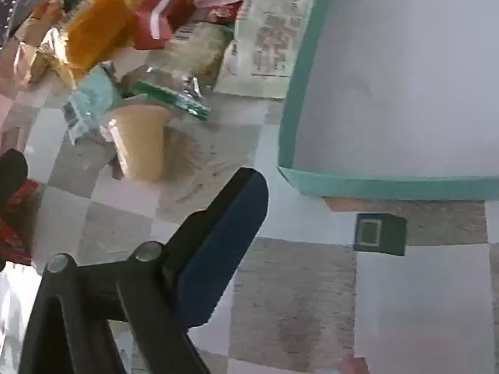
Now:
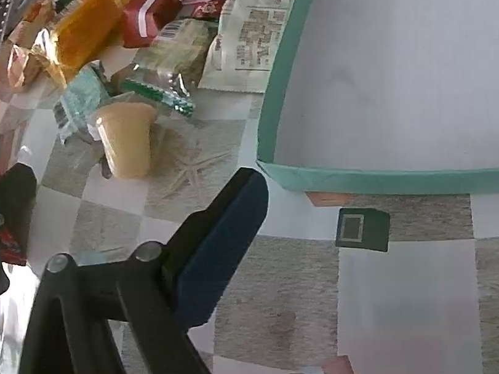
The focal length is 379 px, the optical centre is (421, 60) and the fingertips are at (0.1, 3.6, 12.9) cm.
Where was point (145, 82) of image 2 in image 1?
[158, 84]
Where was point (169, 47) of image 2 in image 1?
[183, 50]
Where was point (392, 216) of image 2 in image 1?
[409, 221]
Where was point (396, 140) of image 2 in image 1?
[409, 147]
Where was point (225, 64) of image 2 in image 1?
[241, 69]
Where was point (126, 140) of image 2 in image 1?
[139, 142]
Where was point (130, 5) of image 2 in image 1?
[142, 6]
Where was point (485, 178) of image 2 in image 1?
[497, 184]
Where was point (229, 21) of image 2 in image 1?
[246, 26]
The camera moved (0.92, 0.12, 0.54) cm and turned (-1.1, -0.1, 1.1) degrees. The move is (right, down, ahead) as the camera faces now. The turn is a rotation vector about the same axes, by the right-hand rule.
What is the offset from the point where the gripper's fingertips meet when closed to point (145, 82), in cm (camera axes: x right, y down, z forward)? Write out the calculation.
In image 1: (158, 84)
Lens distortion: too large to triangulate
Depth by eye ~ 20.1 cm
Right of the camera ~ -18.1 cm
Down from the camera ~ 1.4 cm
Offset = (right, down, depth) - fingertips = (-18.1, 1.4, 20.1) - (0.1, 3.6, 12.9) = (-18.2, -2.2, 7.2) cm
Between the fingers? no
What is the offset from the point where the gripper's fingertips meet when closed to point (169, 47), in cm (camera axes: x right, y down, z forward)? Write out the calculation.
In image 1: (183, 50)
Lens distortion: too large to triangulate
Depth by eye ~ 21.3 cm
Right of the camera ~ -16.8 cm
Down from the camera ~ -0.9 cm
Offset = (right, down, depth) - fingertips = (-16.8, -0.9, 21.3) - (0.1, 3.6, 12.9) = (-16.9, -4.5, 8.4) cm
Between the fingers? no
